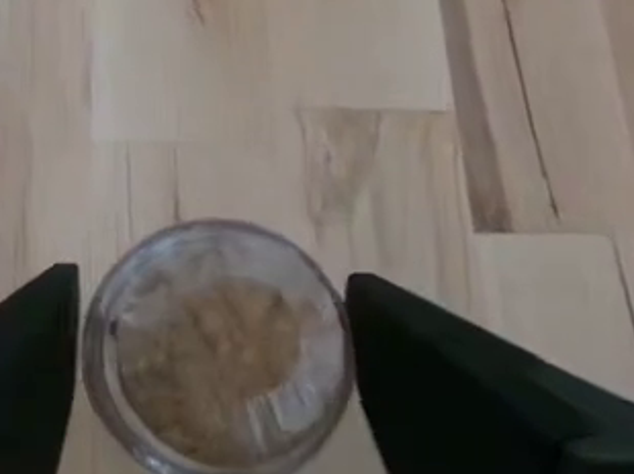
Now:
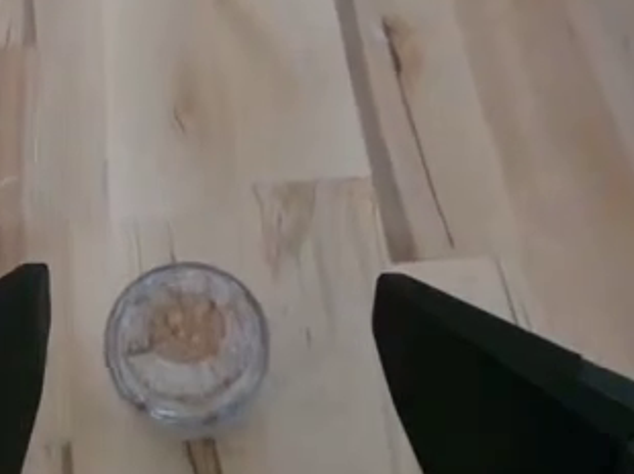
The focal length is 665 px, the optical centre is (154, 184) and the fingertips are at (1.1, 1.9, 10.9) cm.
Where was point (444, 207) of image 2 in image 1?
[549, 161]
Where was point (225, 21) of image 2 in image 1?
out of view
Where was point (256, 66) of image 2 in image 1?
out of view
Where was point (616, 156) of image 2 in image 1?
out of view
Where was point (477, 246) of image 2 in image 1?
[589, 218]
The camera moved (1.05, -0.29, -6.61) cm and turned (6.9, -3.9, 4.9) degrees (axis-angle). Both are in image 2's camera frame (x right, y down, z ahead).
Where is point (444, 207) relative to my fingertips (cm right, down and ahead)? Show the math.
In image 1: (549, 161)
Lens distortion: small
Corrected for the turn = (549, 161) rotated by (-6.9, 3.9, -4.9) degrees = (613, 205)
Disparity in x = 613 - 444 = 169 px
Pixels from centre = 613 - 154 = 459 px
Depth = (focal length * move right - pixels from centre * move ahead) / disparity = (665 * 1.05 - 459 * (-6.61)) / 169 = (698.25 - (-3033.99)) / 169 = 3732.24 / 169 = 22.1 cm
Right of the camera = (x - centre x) * depth / focal length = (444 - 154) * 22.1 / 665 = 9.6 cm
Down from the camera = (y - centre y) * depth / focal length = (207 - 184) * 22.1 / 665 = 0.8 cm
From the fingertips = (right, down, depth) - fingertips = (9.6, 0.8, 22.1) - (1.1, 1.9, 10.9) = (8.5, -1.1, 11.2) cm
Would closing now pinch that exact spot? no
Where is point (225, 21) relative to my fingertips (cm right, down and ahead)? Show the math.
In image 1: out of view, so can't triangulate
Estimated depth ≈ 25.6 cm
Right of the camera = (x - centre x) * depth / focal length = (225 - 154) * 25.6 / 665 = 2.7 cm
Down from the camera = (y - centre y) * depth / focal length = (21 - 184) * 25.6 / 665 = -6.3 cm
From the fingertips = (right, down, depth) - fingertips = (2.7, -6.3, 25.6) - (1.1, 1.9, 10.9) = (1.6, -8.2, 14.7) cm
Would closing now pinch that exact spot? no
